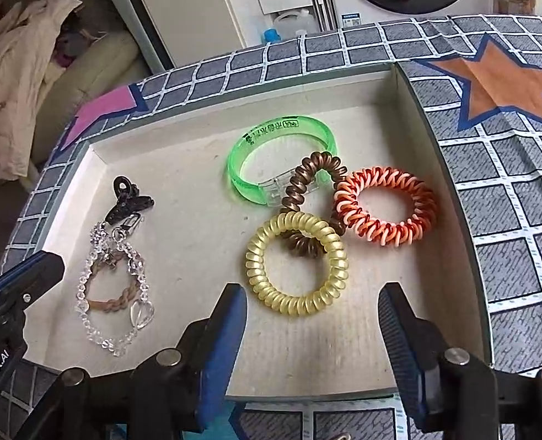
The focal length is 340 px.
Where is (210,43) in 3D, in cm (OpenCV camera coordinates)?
(-20.0, -54.5, 94.7)

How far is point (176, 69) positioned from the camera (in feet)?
1.289

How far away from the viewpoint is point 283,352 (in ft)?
0.534

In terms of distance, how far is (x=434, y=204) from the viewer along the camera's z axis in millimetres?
170

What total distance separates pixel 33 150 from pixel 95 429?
3.585 feet

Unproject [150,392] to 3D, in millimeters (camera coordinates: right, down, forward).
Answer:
(-28, 39, 67)

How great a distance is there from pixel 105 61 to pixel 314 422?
1.044m

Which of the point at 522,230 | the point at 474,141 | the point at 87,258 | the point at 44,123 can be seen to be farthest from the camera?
the point at 44,123

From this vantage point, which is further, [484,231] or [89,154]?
[89,154]

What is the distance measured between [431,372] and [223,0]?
101.1 cm

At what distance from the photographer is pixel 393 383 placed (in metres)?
0.137

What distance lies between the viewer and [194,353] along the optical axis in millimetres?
83

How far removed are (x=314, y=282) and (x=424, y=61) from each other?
231 mm

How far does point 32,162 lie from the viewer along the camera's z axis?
2.865 feet

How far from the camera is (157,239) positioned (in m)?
0.233

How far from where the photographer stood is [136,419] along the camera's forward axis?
59 millimetres

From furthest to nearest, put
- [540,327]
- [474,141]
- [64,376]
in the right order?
[474,141]
[540,327]
[64,376]

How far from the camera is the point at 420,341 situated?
0.263 ft

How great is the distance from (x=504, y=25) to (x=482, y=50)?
7.5cm

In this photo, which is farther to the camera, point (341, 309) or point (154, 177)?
point (154, 177)

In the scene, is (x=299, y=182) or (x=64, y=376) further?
(x=299, y=182)

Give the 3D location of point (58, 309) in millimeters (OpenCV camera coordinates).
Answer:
(-174, 72, 230)

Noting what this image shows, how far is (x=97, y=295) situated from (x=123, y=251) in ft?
0.131
